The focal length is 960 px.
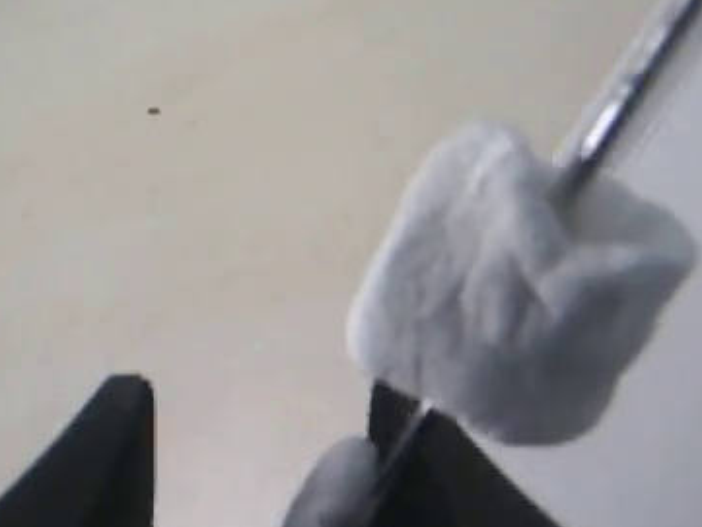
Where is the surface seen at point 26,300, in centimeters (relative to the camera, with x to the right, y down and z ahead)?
(-16.7, 1.9, 48.4)

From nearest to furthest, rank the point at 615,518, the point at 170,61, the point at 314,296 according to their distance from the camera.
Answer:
the point at 615,518
the point at 314,296
the point at 170,61

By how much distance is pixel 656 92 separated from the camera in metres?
0.303

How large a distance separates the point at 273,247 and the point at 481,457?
0.974ft

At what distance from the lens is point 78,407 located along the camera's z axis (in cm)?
43.6

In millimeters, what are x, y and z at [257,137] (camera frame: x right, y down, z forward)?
(-41, -55, 413)

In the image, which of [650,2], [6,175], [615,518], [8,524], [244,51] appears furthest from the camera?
[6,175]

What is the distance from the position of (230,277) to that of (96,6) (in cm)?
21.5

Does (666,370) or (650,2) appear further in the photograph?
(650,2)

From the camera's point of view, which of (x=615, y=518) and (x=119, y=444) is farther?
(x=615, y=518)

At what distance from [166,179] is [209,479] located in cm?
14.2

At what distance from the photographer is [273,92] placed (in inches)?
16.33

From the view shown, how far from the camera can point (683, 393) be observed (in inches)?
10.94

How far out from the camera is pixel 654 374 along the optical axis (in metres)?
0.284

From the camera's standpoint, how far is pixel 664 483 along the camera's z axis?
27.5 centimetres

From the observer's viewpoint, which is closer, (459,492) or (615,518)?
(459,492)

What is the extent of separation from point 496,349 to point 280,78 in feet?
1.055

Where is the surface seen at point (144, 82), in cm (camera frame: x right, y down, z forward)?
(-10.4, -9.2, 47.4)

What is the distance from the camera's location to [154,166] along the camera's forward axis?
45.1 cm

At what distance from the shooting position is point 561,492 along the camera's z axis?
29.2 centimetres

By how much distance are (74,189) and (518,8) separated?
0.252 m

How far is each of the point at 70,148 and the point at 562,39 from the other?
27.7cm

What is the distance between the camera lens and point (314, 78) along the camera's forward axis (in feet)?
1.316
